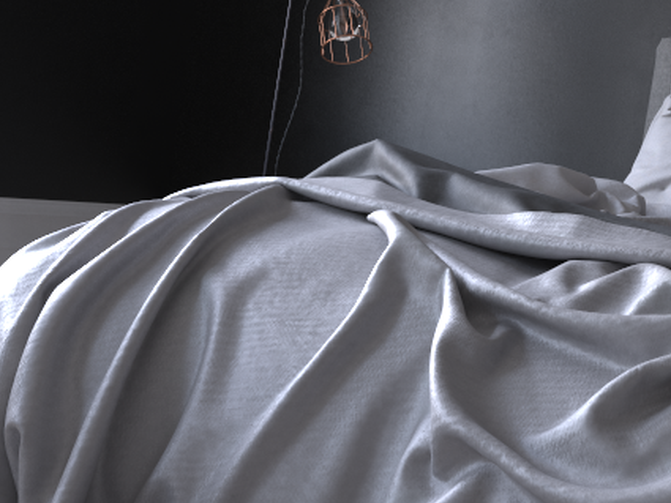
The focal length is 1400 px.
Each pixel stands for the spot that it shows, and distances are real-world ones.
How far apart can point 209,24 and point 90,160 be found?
2.69ft

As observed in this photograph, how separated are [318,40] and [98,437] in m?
3.72

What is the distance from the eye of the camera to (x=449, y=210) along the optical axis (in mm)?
2752

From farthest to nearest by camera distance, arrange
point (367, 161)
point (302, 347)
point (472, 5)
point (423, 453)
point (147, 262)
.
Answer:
point (472, 5) → point (367, 161) → point (147, 262) → point (302, 347) → point (423, 453)

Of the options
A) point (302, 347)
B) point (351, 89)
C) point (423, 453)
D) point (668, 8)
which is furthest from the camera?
point (351, 89)

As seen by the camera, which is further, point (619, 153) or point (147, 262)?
point (619, 153)

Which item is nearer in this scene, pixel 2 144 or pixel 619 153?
pixel 619 153

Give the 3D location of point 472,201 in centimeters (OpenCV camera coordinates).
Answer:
(28, -10, 280)

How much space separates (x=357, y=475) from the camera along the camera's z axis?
2.15 metres

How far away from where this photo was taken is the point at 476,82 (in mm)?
5336

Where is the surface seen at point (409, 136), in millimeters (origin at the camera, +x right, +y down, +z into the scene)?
(294, -457, 5520)

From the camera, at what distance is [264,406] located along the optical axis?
225 cm

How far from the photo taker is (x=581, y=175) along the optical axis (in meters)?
3.48

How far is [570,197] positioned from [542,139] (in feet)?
5.95

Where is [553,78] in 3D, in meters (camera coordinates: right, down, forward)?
(0.81, -0.64, 5.13)

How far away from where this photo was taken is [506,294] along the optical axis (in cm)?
215

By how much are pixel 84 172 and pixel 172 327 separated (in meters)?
3.59

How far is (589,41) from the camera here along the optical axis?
5.04 metres

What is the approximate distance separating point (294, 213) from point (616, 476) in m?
1.01

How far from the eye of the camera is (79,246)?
8.61 feet

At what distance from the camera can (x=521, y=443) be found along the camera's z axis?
78.8 inches

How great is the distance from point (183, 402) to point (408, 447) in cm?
45

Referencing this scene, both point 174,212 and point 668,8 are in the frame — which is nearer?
point 174,212
